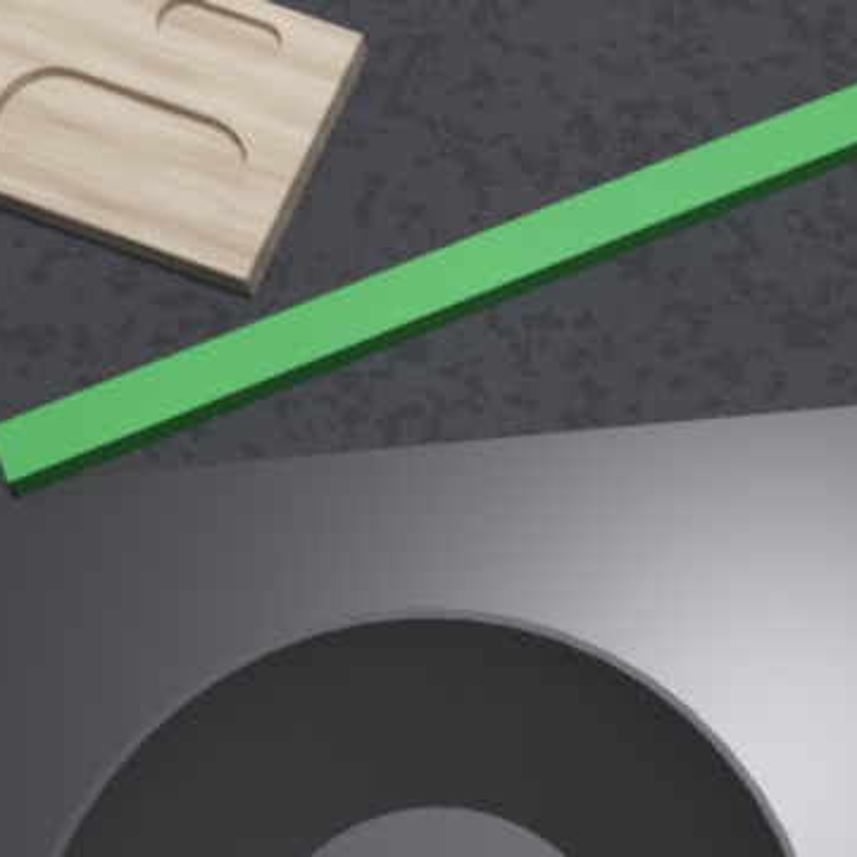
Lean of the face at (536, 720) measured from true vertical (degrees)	41°
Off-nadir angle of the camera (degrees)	19°
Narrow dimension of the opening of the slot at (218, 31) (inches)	0.5 inches
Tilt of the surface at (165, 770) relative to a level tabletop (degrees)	55°
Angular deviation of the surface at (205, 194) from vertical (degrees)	90°
